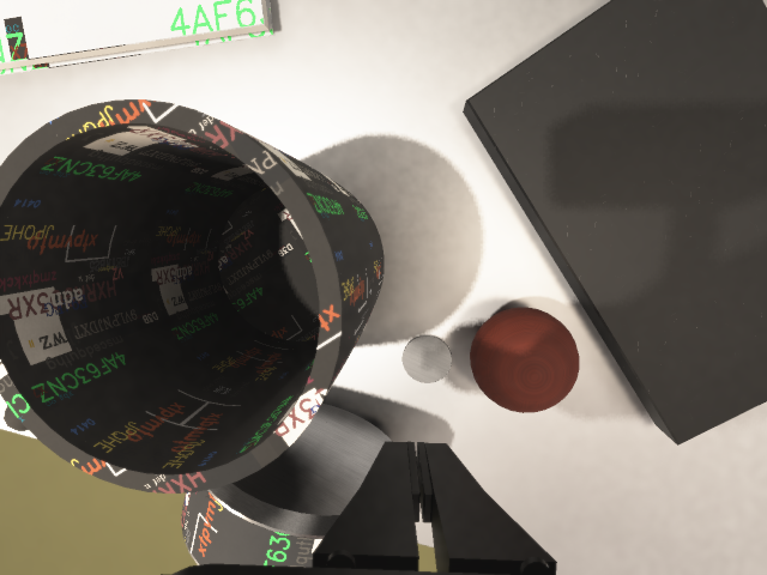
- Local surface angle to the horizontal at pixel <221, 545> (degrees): 21
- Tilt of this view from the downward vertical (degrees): 10
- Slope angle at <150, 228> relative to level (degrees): 89
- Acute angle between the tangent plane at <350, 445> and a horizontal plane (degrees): 90
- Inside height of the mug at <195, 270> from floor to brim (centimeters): 11
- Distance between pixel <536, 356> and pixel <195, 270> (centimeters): 14
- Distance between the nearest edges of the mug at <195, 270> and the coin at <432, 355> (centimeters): 2
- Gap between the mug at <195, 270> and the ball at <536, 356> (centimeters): 4
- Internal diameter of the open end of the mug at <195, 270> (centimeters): 8
